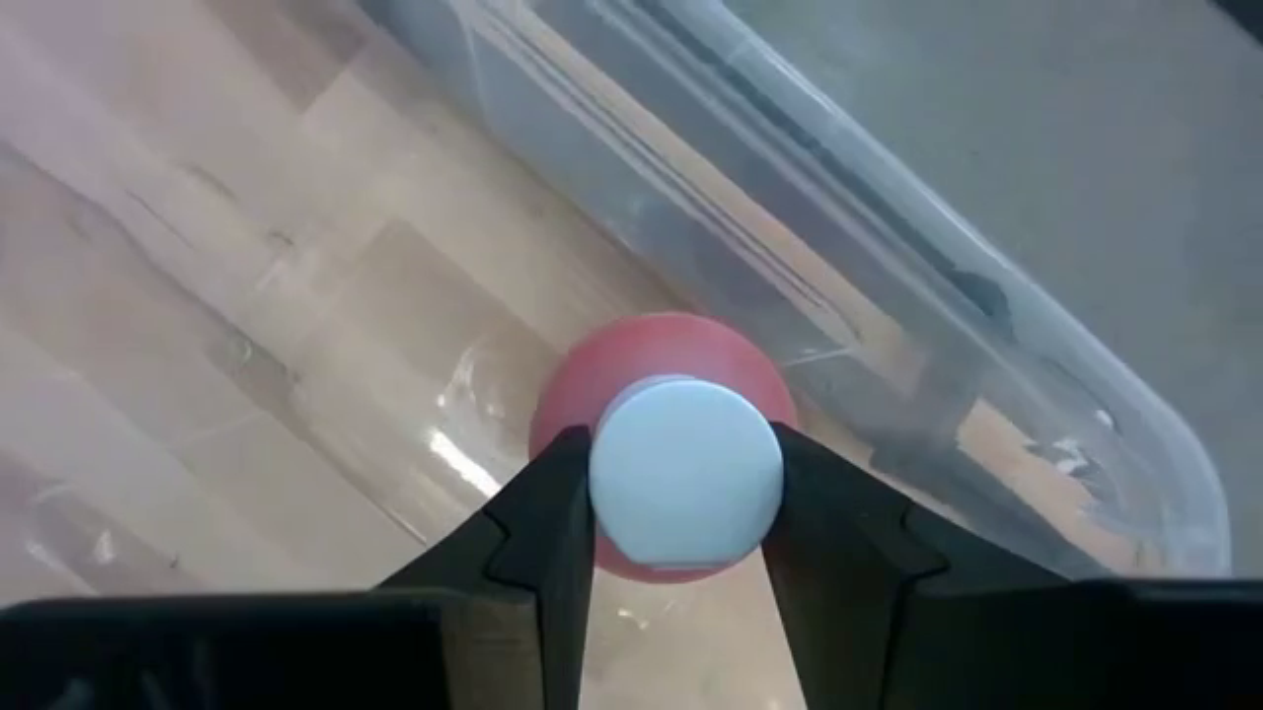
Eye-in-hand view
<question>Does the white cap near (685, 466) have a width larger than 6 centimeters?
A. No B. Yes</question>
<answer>A. No</answer>
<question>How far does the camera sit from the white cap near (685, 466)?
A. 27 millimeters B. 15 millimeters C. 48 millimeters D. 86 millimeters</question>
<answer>D. 86 millimeters</answer>
